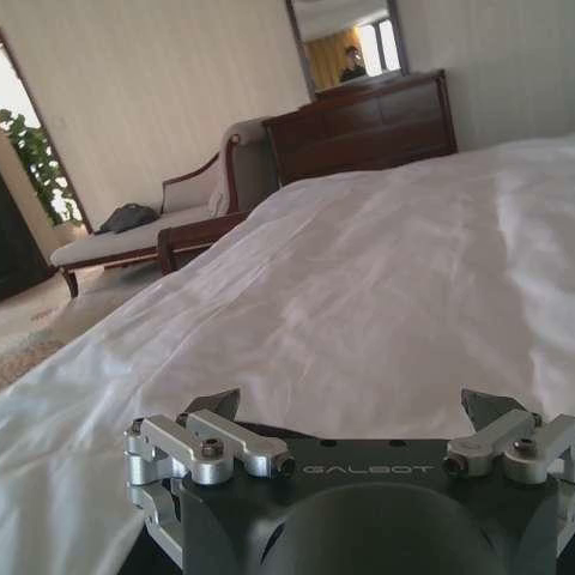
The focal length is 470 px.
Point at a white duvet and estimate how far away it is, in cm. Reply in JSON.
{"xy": [540, 272], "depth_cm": 51.3}
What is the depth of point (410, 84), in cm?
270.3
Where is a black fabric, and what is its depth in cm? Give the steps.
Location: (131, 216)
Opposite edges: (102, 224), (152, 208)
Apparent span = √((152 − 102)² + (224 − 208)²) = 52 px
Physical span ≈ 42.3 cm
Depth = focal length × physical span ÷ apparent span = 470 × 42.3 ÷ 52 = 382.3 cm
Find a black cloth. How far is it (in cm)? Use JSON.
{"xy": [349, 74], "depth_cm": 316.0}
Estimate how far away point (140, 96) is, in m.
3.616
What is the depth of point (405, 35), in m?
3.017
